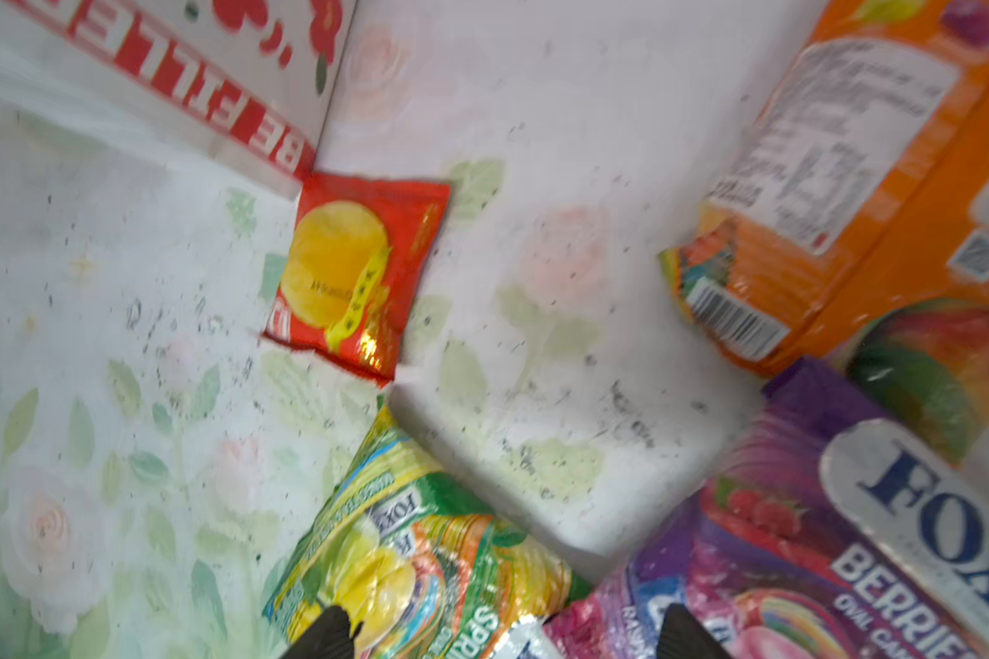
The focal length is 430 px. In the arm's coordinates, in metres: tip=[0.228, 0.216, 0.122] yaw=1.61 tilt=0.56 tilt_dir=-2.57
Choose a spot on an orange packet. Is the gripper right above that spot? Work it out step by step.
Orange packet: pixel (367, 223)
Spot straight below the gripper: (572, 499)
Gap right in the picture ~ -0.100 m
Gap up in the picture ~ 0.128 m
Picture right, in the arm's axes = (cos(yaw), sin(yaw)) = (cos(1.61), sin(1.61)) = (-0.039, 0.999)
Picture up, in the arm's axes = (-sin(yaw), cos(yaw)) = (-0.999, -0.039)
Move = gap right * picture right + gap up * picture up = -0.100 * (-0.039, 0.999) + 0.128 * (-0.999, -0.039) = (-0.124, -0.105) m
Target = tip + move = (0.228, 0.216) + (-0.124, -0.105) = (0.104, 0.111) m
Length of the move = sqrt((-0.124)**2 + (-0.105)**2) = 0.162 m
Lined up (within 0.02 m)? 0.162 >= 0.02, so no
